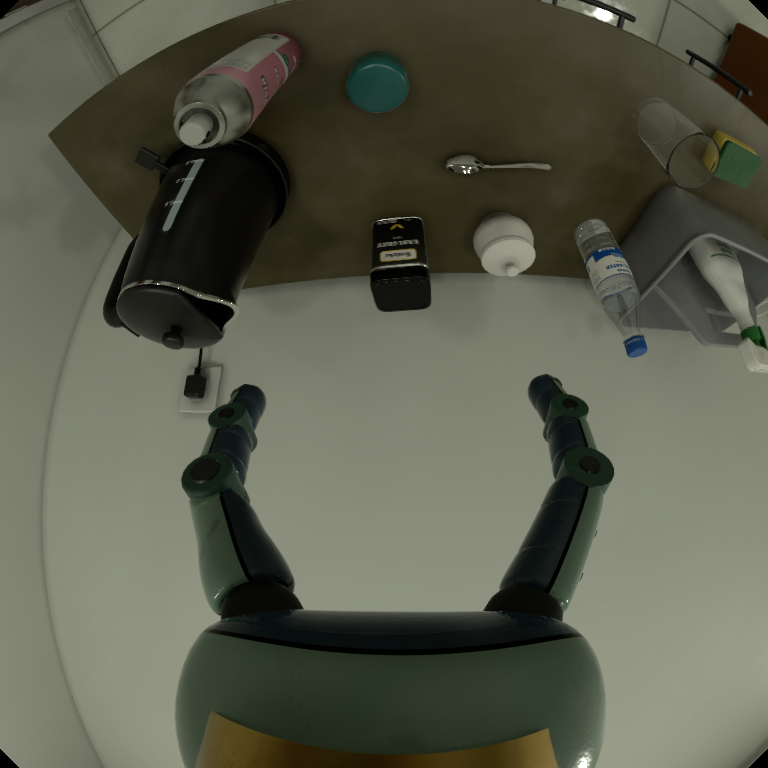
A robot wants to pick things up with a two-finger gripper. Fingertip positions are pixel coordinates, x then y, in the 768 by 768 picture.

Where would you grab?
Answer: [[476, 261], [538, 246]]

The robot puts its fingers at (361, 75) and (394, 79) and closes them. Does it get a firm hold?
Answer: No

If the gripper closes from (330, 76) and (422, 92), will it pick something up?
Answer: Yes

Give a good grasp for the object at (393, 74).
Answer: [[336, 79], [417, 81]]

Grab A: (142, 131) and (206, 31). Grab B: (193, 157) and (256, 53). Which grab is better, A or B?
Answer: B

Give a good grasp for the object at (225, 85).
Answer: [[174, 73], [258, 141]]

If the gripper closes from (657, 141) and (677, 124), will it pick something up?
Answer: No

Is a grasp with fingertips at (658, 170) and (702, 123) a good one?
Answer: Yes

